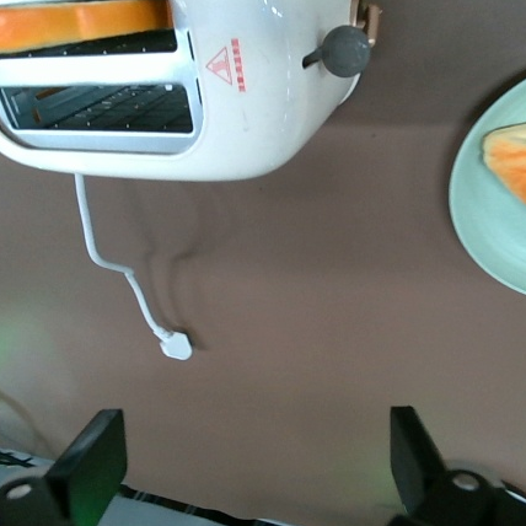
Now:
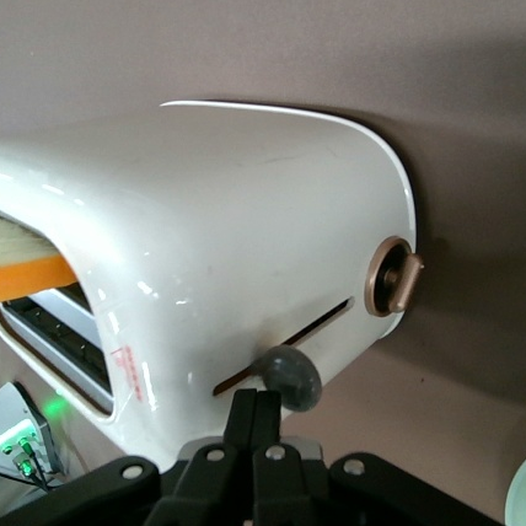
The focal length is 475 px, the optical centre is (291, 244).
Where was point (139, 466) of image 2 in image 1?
on the gripper
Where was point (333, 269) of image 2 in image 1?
[336, 1]
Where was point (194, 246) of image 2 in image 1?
out of view
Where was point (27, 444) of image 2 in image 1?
out of view
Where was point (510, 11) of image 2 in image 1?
out of view
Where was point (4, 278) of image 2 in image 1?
[105, 13]
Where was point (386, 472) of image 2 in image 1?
on the gripper
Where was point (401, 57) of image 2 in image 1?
out of view
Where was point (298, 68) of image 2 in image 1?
out of view
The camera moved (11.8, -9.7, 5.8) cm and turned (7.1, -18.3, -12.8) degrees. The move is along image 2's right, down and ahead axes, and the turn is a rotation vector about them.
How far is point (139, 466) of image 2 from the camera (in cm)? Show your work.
Match in image 1: it moves with the camera, so can't triangulate
Depth by eye ≈ 10.4 cm
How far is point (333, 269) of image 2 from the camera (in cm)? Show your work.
Match in image 1: (336, 1)
Lens distortion: small
Without the rotation = (336, 1) rotated by (-7.1, 18.3, 12.8) degrees = (542, 84)
Disparity in x = 542 - 333 = 209 px
Pixels from centre = 542 - 291 = 251 px
Depth = (focal length × move right - pixels from centre × move ahead) / disparity = (475 × 11.8 - 251 × 5.8) / 209 = (5605 - 1455.8) / 209 = 4149.2 / 209 = 19.9 cm
